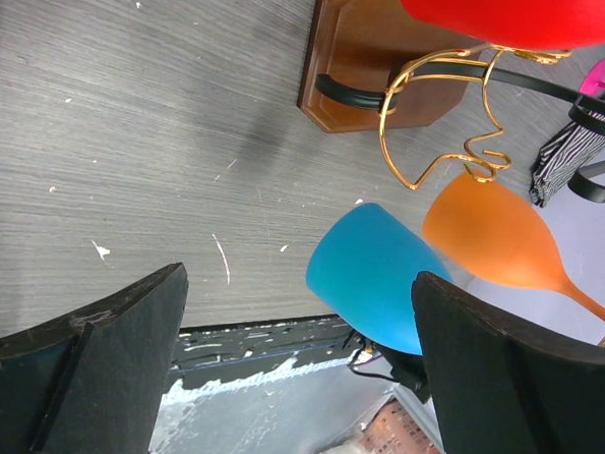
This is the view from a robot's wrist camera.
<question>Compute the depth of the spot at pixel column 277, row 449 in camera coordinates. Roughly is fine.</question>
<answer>approximately 82 centimeters</answer>
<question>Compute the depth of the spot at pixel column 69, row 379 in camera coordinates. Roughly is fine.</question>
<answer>approximately 7 centimeters</answer>
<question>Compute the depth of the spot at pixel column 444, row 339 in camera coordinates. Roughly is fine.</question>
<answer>approximately 11 centimeters</answer>
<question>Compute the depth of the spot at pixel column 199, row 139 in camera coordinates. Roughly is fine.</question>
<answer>approximately 31 centimeters</answer>
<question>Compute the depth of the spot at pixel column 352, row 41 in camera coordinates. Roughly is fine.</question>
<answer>approximately 32 centimeters</answer>
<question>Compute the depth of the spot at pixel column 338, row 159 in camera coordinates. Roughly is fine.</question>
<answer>approximately 41 centimeters</answer>
